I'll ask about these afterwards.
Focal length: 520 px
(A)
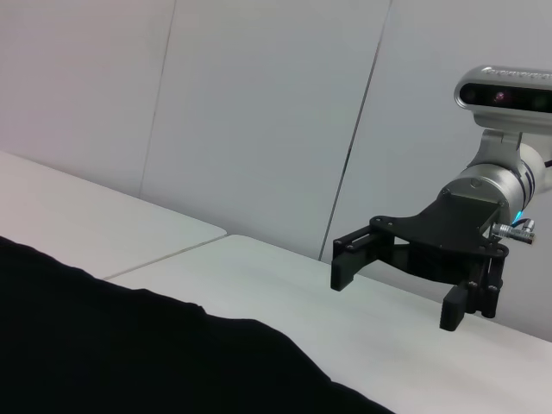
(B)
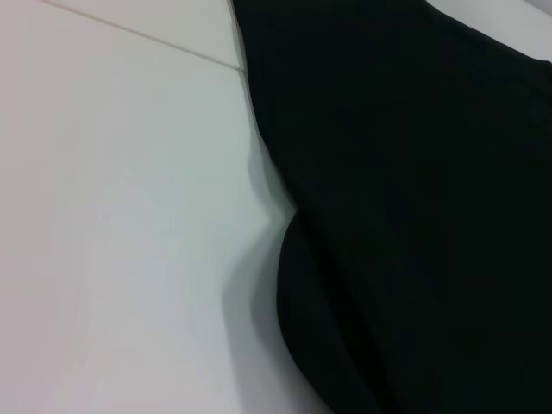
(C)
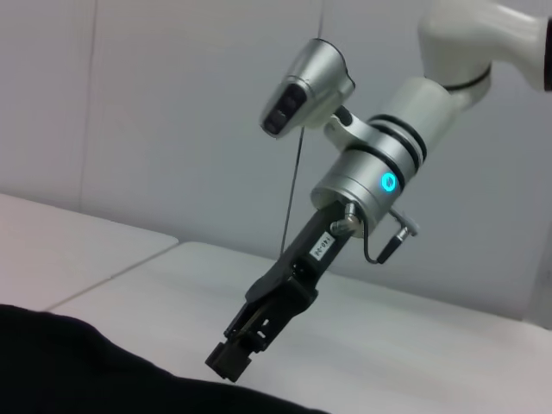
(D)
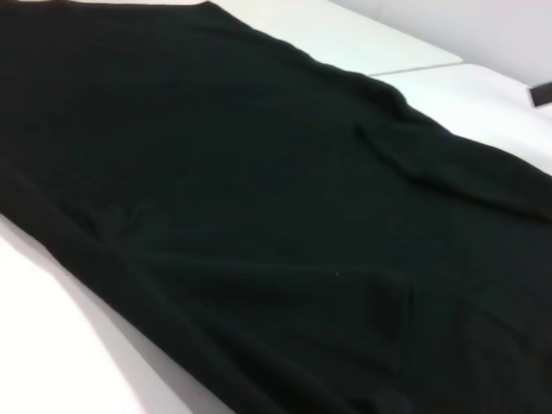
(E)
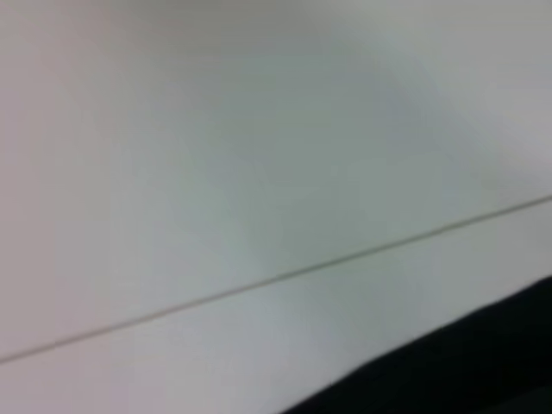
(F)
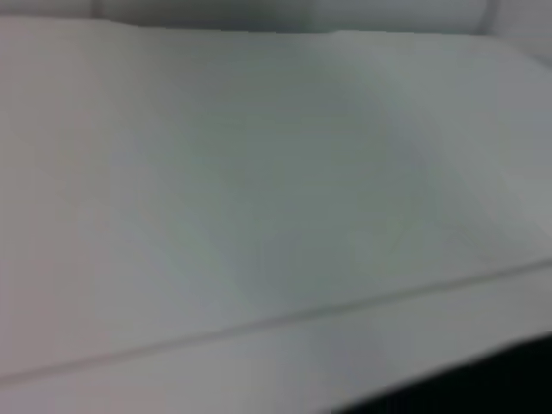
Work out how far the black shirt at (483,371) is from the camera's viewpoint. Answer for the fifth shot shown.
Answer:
312 millimeters.
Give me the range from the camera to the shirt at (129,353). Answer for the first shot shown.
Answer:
471 millimeters.
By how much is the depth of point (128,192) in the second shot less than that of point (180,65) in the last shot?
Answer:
421 millimeters.
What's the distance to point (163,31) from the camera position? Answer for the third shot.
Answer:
863 millimeters.
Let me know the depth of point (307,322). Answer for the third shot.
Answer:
645 millimeters.
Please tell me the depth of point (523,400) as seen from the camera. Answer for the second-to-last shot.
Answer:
299 millimeters.
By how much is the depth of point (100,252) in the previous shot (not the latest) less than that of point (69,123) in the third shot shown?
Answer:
591 millimeters.
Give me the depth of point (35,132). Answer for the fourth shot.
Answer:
400 millimeters.
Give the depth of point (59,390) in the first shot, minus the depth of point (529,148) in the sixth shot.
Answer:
-244 millimeters.
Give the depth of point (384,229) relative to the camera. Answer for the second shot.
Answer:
324 millimeters.
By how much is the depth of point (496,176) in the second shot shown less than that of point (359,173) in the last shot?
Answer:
99 millimeters.
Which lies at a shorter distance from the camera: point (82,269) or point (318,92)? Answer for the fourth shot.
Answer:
Point (82,269).
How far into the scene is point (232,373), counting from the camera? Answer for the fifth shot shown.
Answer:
291 millimeters.
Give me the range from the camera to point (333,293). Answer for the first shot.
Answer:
771 millimeters.
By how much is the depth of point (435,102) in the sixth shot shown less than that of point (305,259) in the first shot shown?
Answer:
193 millimeters.
